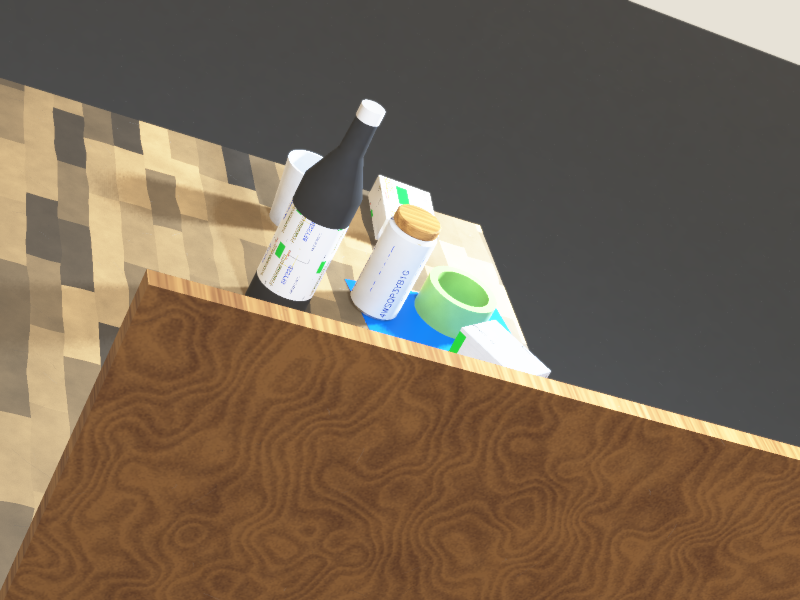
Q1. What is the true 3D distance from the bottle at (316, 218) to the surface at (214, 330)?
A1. 0.77m

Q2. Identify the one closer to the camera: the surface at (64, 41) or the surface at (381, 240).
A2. the surface at (381, 240)

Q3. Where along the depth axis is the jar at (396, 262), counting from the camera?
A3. 2.21m

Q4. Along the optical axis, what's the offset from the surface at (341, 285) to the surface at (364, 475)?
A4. -0.87m

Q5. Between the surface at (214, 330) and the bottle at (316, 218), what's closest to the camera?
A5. the surface at (214, 330)

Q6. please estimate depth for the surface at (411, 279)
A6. 2.23m

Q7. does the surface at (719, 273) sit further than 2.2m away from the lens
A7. yes

